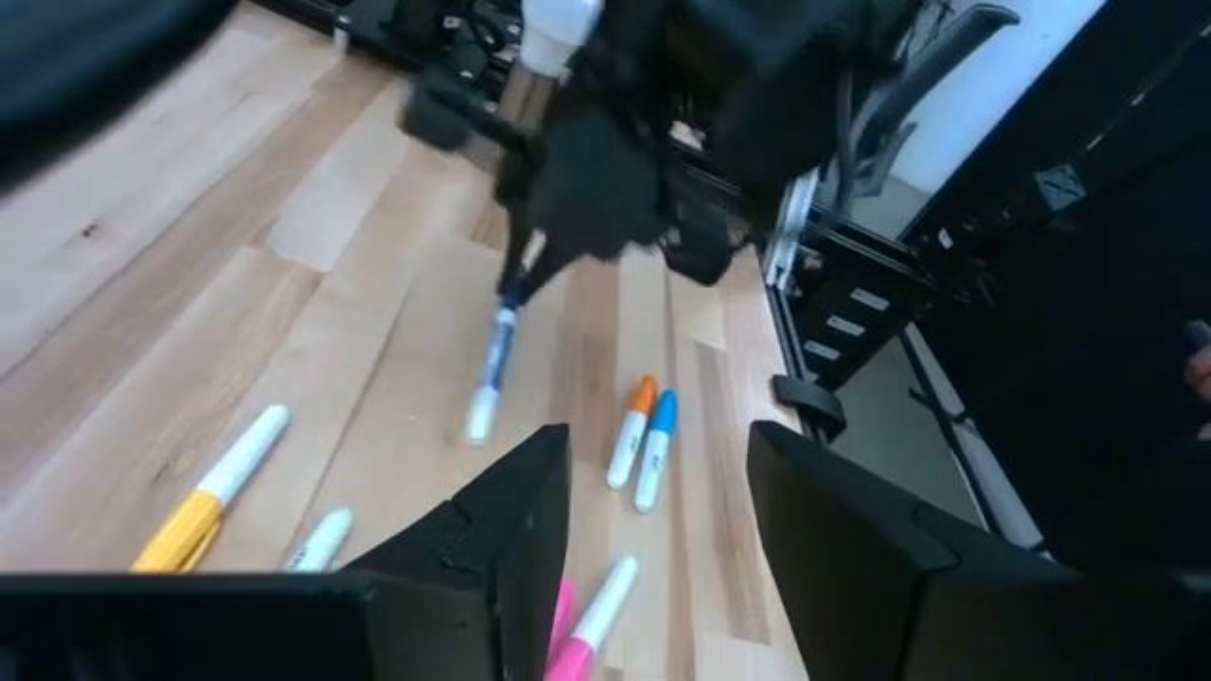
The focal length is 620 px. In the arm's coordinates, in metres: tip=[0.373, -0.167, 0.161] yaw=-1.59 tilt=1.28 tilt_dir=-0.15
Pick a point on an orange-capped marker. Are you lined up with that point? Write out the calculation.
Orange-capped marker: at (631, 430)
Spot straight below the gripper: below the picture
Offset right in the picture ≈ 0.067 m
Offset up in the picture ≈ 0.167 m
Picture right, in the arm's axes = (cos(yaw), sin(yaw)) = (cos(-1.59), sin(-1.59)) = (-0.019, -1.000)
Picture up, in the arm's axes = (-sin(yaw), cos(yaw)) = (1.000, -0.019)
Move = offset right × picture right + offset up × picture up = 0.067 × (-0.019, -1.000) + 0.167 × (1.000, -0.019) = (0.166, -0.070) m
Target = tip + move = (0.373, -0.167) + (0.166, -0.070) = (0.539, -0.237) m
Length of the move = √(0.166² + (-0.070)²) = 0.180 m
Lined up (within 0.02 m)? 0.180 ≥ 0.02, so no
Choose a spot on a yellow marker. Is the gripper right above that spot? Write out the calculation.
Yellow marker: at (212, 490)
Spot straight below the gripper: below the picture
Offset right in the picture ≈ -0.107 m
Offset up in the picture ≈ 0.069 m
Picture right, in the arm's axes = (cos(yaw), sin(yaw)) = (cos(-1.59), sin(-1.59)) = (-0.019, -1.000)
Picture up, in the arm's axes = (-sin(yaw), cos(yaw)) = (1.000, -0.019)
Move = offset right × picture right + offset up × picture up = -0.107 × (-0.019, -1.000) + 0.069 × (1.000, -0.019) = (0.071, 0.106) m
Target = tip + move = (0.373, -0.167) + (0.071, 0.106) = (0.444, -0.061) m
Length of the move = √(0.071² + 0.106²) = 0.128 m
Lined up (within 0.02 m)? 0.128 ≥ 0.02, so no
